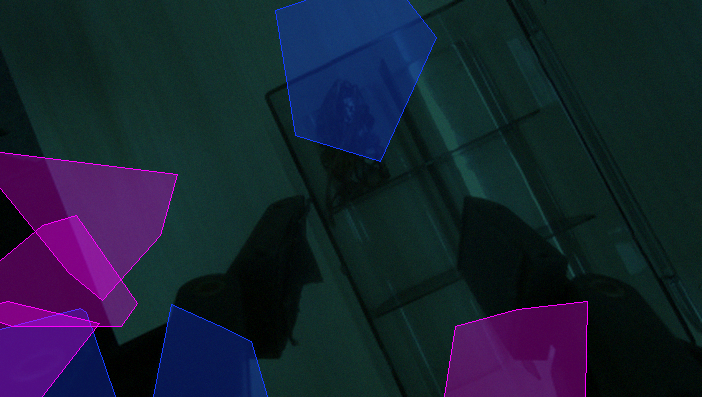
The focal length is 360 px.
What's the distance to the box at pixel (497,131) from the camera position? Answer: 7.9 inches
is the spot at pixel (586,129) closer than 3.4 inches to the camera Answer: no
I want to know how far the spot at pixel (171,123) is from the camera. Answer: 8.7 inches
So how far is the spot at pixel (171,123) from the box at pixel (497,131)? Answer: 7.6 inches
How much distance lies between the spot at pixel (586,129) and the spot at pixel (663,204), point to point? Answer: 2.3 inches
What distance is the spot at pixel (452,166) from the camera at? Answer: 8.1 inches
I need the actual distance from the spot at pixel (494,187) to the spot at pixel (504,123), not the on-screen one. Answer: 1.5 inches
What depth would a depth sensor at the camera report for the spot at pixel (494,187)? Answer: 8.0 inches
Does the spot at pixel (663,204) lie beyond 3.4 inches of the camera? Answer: yes
